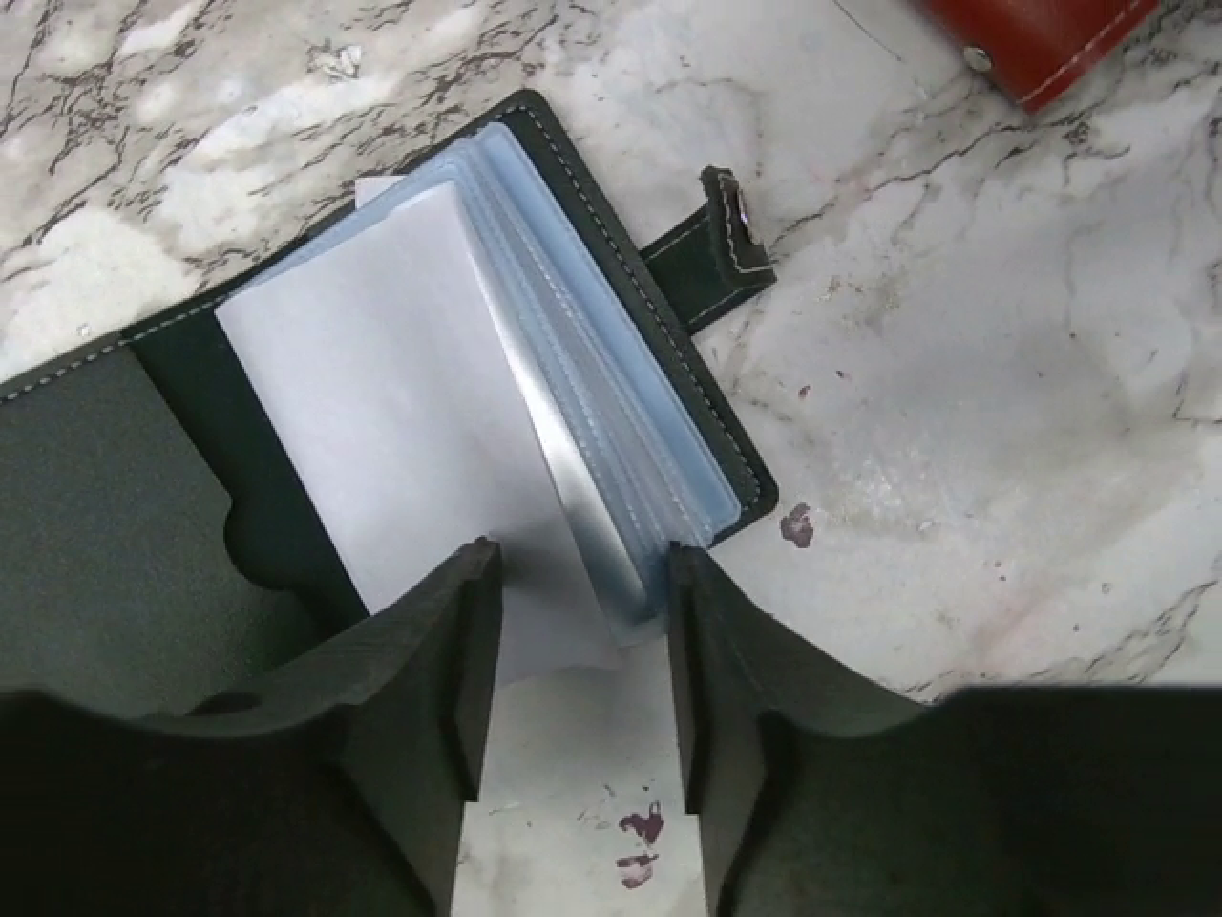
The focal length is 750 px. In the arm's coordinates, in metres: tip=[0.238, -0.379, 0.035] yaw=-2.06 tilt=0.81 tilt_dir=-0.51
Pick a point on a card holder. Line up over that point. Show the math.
Card holder: at (711, 266)
Going straight down, the gripper lands at: (583, 562)
Gap right in the picture ≈ 0.028 m
Gap up in the picture ≈ 0.061 m
Picture right, in the arm's axes = (cos(yaw), sin(yaw)) = (cos(-2.06), sin(-2.06)) = (-0.470, -0.883)
Picture up, in the arm's axes = (-sin(yaw), cos(yaw)) = (0.883, -0.470)
Move = gap right · picture right + gap up · picture up = 0.028 · (-0.470, -0.883) + 0.061 · (0.883, -0.470) = (0.041, -0.053) m
Target = tip + move = (0.238, -0.379) + (0.041, -0.053) = (0.279, -0.432) m
Length of the move = √(0.041² + (-0.053)²) = 0.067 m
Already lined up (within 0.02 m)? 0.067 ≥ 0.02, so no
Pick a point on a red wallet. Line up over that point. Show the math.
Red wallet: at (1033, 46)
Going straight down, the gripper lands at: (583, 562)
Gap right in the picture ≈ 0.086 m
Gap up in the picture ≈ 0.099 m
Picture right, in the arm's axes = (cos(yaw), sin(yaw)) = (cos(-2.06), sin(-2.06)) = (-0.470, -0.883)
Picture up, in the arm's axes = (-sin(yaw), cos(yaw)) = (0.883, -0.470)
Move = gap right · picture right + gap up · picture up = 0.086 · (-0.470, -0.883) + 0.099 · (0.883, -0.470) = (0.047, -0.122) m
Target = tip + move = (0.238, -0.379) + (0.047, -0.122) = (0.285, -0.501) m
Length of the move = √(0.047² + (-0.122)²) = 0.131 m
Already lined up (within 0.02 m)? 0.131 ≥ 0.02, so no
